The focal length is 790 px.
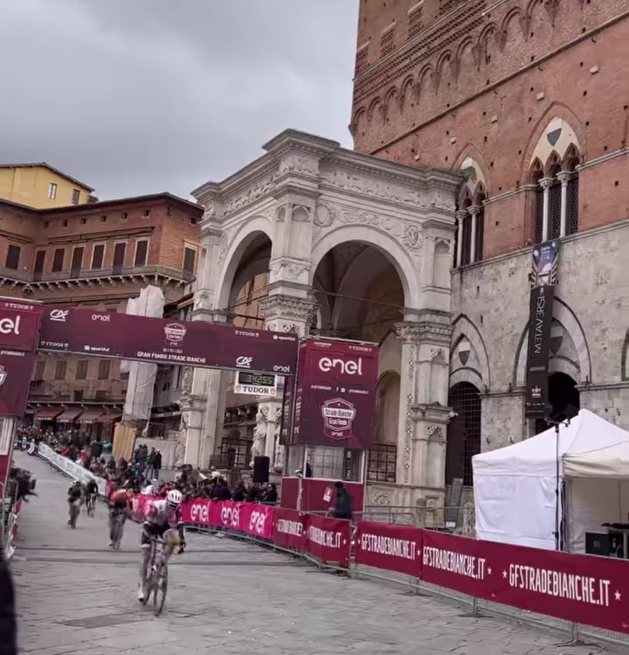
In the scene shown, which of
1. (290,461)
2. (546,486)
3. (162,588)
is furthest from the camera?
(290,461)

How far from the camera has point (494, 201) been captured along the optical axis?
2450cm

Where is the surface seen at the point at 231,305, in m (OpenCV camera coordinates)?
(-2.78, -0.73, 26.33)

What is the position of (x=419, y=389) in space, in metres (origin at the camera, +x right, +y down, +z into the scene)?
(3.15, 1.86, 23.58)

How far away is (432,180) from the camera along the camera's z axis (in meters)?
24.5

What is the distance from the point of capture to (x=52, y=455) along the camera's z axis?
114ft

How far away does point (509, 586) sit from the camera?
30.3 ft

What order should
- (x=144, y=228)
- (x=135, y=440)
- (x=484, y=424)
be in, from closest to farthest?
(x=484, y=424) < (x=135, y=440) < (x=144, y=228)

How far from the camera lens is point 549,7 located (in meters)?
23.4

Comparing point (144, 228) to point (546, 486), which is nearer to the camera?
point (546, 486)

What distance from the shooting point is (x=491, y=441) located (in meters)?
23.0

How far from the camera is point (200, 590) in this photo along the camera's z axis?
34.3 feet

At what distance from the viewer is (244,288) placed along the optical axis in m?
41.7

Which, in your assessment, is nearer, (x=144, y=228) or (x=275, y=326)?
(x=275, y=326)

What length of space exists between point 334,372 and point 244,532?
4420 mm

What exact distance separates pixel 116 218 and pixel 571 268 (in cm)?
3454

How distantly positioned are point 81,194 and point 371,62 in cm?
3455

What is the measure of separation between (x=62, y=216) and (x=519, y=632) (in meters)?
47.8

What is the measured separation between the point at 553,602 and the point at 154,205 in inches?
1683

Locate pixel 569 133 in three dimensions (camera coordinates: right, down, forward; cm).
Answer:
(719, -547, 2211)

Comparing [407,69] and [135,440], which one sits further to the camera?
[135,440]

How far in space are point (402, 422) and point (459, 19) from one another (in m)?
14.1

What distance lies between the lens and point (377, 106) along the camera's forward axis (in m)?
31.0
